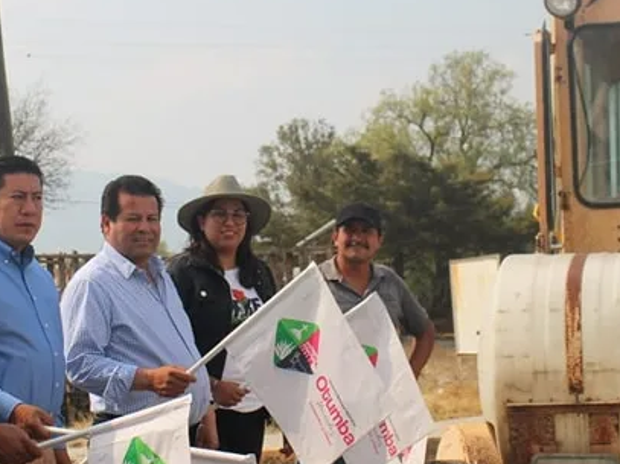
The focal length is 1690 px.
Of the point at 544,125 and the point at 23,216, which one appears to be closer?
the point at 23,216

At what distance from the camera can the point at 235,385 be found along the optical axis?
23.2ft

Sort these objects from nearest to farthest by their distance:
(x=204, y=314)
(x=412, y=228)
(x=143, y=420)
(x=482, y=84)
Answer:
(x=143, y=420) → (x=204, y=314) → (x=412, y=228) → (x=482, y=84)

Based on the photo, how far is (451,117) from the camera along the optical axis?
71212 millimetres

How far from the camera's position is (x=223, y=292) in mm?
7583

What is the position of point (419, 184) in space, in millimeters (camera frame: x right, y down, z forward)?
(3630, -1559, 56197)

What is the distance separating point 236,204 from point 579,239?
1860mm

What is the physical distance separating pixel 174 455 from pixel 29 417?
516 millimetres

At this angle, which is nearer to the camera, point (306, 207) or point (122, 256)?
point (122, 256)

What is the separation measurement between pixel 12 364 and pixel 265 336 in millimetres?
1225

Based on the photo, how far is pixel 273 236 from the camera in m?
58.7

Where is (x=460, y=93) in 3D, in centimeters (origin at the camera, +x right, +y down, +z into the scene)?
(634, -582, 7151)

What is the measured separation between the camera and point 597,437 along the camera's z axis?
6725 mm

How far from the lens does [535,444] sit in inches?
267

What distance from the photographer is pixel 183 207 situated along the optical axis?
762 centimetres

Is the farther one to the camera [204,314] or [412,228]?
[412,228]

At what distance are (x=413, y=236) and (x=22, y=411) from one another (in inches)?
1965

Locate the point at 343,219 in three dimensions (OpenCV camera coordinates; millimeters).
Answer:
(159, -58, 8066)

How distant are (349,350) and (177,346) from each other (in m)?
0.71

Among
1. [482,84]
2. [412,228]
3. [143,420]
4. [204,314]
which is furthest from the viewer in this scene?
[482,84]

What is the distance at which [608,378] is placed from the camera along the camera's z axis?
670cm

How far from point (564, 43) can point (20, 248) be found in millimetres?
3471

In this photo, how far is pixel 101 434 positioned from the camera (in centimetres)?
592
